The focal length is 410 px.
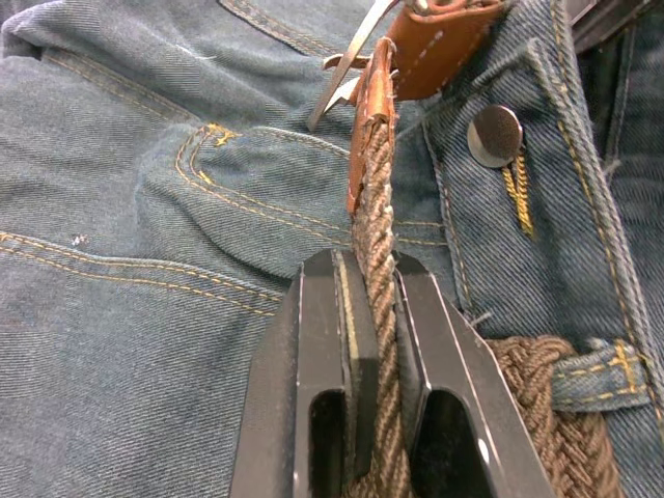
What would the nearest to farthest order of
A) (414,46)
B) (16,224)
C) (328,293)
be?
(328,293)
(414,46)
(16,224)

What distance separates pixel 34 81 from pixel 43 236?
3.25 inches

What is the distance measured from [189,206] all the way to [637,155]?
123 mm

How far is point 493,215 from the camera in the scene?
0.10m

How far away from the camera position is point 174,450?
0.290 feet

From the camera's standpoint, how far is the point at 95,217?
0.439 feet

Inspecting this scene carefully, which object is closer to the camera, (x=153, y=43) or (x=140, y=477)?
(x=140, y=477)

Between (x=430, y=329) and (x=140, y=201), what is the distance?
101 mm

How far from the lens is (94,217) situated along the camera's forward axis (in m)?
0.13

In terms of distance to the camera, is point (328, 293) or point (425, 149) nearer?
point (328, 293)

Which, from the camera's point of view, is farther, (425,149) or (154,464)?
(425,149)

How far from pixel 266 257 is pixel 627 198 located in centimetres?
9.7

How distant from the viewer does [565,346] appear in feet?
0.28

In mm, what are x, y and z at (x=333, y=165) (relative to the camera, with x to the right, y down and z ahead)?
(1, -26, 126)

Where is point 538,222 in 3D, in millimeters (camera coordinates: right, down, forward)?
(46, -6, 90)

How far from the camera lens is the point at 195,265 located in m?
0.11

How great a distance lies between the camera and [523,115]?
0.09 metres

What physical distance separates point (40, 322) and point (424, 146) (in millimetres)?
116

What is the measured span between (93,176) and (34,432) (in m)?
0.09

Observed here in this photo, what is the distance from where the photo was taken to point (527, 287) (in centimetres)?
9.3

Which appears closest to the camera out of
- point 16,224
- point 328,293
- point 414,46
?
point 328,293

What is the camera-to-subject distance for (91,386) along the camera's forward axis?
99 mm

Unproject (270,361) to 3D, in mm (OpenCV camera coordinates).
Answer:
(-9, 17, 61)
